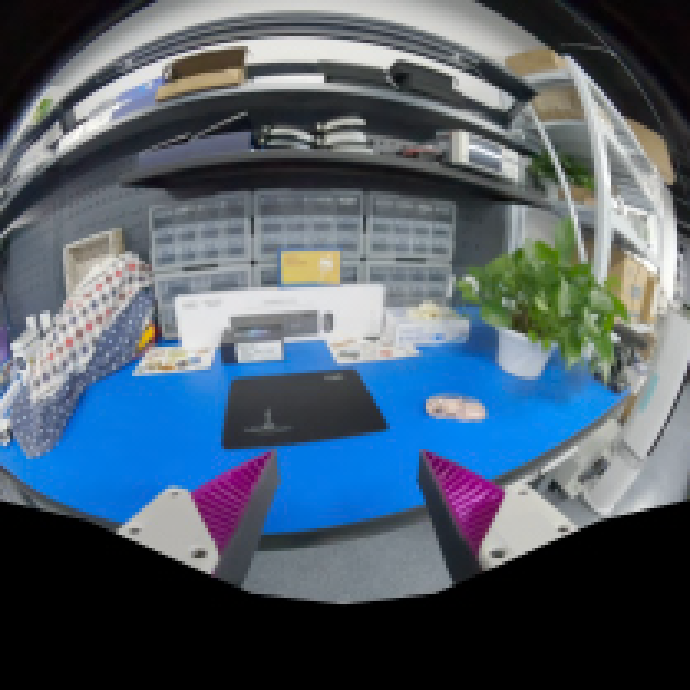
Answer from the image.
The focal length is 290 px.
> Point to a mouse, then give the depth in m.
(460,407), 0.462 m
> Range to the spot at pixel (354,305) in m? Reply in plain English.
It's about 0.734 m away.
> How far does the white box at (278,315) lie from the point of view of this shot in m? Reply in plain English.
It's about 0.701 m away.
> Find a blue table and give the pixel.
(173,453)
